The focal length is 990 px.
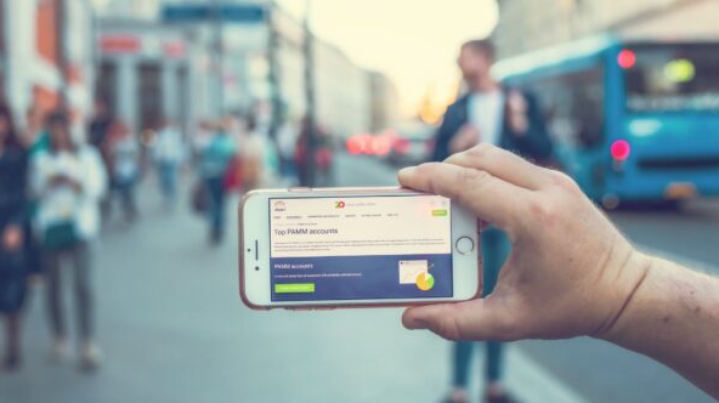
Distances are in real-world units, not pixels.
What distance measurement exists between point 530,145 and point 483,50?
0.51 m

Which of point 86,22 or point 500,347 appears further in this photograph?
point 86,22

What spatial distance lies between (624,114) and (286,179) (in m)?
11.0

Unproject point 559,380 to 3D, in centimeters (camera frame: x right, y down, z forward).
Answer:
(119, 106, 585)

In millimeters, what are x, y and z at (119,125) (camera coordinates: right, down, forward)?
(-3650, -1155, 15022)

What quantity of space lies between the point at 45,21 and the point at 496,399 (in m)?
19.8

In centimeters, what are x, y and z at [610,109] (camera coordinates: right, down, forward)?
(400, -146, 1572)

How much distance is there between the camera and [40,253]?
20.8 feet

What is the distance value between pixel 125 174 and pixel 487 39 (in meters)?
11.9

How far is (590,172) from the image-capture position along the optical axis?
1623 cm

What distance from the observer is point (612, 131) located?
15598 millimetres

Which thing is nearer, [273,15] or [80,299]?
[80,299]

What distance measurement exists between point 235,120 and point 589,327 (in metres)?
13.9

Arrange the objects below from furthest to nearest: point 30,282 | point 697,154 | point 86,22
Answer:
point 86,22 > point 697,154 > point 30,282

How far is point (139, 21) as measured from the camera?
1729 inches

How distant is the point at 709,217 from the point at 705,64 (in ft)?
7.97

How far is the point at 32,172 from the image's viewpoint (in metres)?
6.41

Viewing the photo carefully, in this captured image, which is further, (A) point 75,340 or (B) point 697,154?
(B) point 697,154

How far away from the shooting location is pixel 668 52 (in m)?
15.8

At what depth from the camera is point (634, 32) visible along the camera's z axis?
38714mm

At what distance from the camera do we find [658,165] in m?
15.6

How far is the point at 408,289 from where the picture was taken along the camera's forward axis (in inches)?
62.2

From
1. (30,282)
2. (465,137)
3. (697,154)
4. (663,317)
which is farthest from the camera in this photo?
(697,154)
